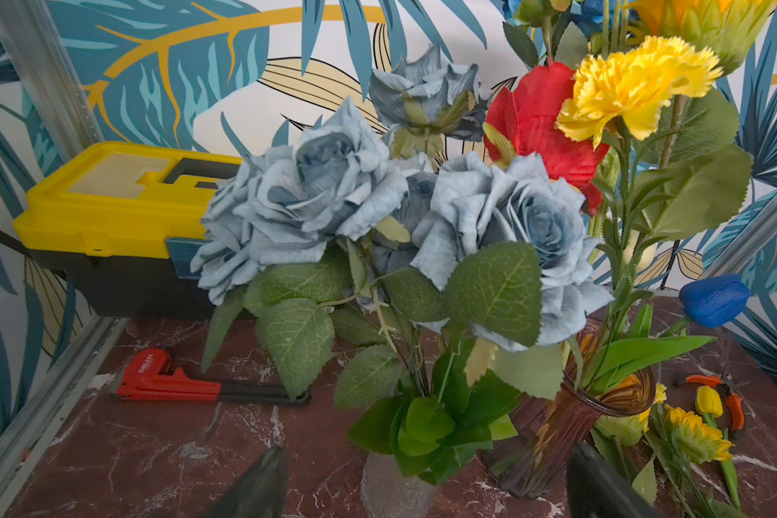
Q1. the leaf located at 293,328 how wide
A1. I'd estimate 3.2 cm.

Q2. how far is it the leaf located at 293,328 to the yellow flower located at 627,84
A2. Around 19.0 cm, point to point.

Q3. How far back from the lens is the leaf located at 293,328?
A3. Around 15.8 cm.

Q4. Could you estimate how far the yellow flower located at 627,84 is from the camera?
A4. Maybe 15.6 cm.

